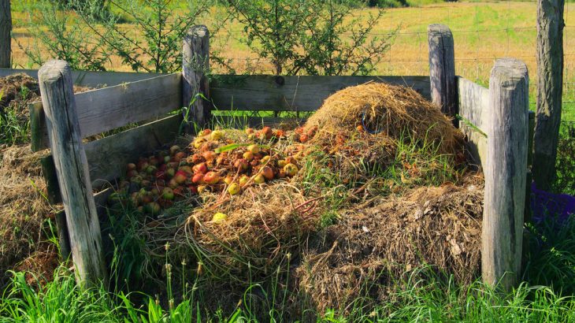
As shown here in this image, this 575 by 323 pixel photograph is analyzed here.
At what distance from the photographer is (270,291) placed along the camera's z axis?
385 cm

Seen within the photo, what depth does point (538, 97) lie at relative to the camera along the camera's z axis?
16.5ft

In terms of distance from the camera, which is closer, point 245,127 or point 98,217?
point 98,217

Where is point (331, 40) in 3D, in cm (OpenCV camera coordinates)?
(43, -120, 579)

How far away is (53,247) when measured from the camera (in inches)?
164

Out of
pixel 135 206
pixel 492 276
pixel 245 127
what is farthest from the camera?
pixel 245 127

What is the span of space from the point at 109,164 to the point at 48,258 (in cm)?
84

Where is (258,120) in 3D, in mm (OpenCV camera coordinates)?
(-282, -397, 5711)

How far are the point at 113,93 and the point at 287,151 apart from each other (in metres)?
1.43

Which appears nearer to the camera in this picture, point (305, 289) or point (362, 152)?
point (305, 289)

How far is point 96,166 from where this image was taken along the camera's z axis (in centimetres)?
437

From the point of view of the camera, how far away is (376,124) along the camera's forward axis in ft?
15.5

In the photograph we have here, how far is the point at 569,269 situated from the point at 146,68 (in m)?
4.37

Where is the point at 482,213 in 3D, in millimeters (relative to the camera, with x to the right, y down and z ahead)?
(1323, 350, 3955)

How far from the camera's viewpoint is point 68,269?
13.0ft

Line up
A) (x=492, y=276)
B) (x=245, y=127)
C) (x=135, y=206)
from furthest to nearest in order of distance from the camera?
(x=245, y=127)
(x=135, y=206)
(x=492, y=276)

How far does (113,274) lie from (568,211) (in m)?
3.52

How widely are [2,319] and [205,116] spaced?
265 centimetres

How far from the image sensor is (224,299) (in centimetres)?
383

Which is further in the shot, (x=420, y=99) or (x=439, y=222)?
(x=420, y=99)

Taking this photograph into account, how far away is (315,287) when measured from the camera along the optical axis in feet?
12.2

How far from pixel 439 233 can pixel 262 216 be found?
3.84 ft

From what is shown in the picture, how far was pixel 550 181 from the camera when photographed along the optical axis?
5.11 meters
